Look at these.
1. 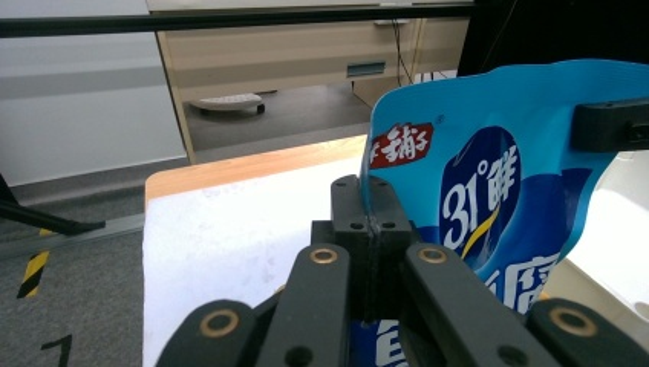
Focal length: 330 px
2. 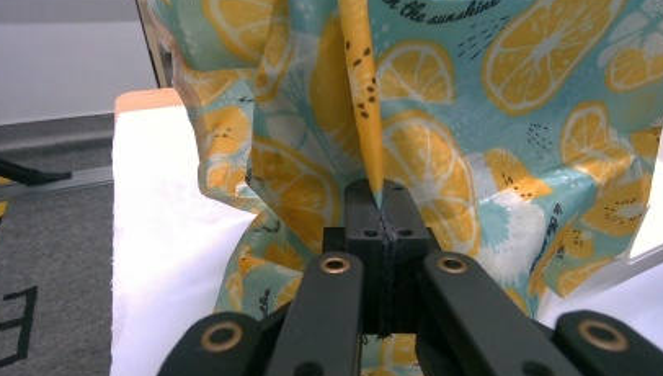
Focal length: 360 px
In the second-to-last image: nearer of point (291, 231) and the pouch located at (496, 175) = The pouch located at (496, 175)
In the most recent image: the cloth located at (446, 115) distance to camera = 139 millimeters
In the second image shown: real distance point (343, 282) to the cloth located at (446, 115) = 98 millimeters
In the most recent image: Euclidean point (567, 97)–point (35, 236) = 1313 millimeters
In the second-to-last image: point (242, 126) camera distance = 1901 millimeters
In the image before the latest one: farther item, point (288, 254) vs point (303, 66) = Point (303, 66)
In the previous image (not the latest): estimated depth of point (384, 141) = 132 millimeters
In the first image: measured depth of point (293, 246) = 386 millimeters
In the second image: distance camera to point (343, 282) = 65 millimeters
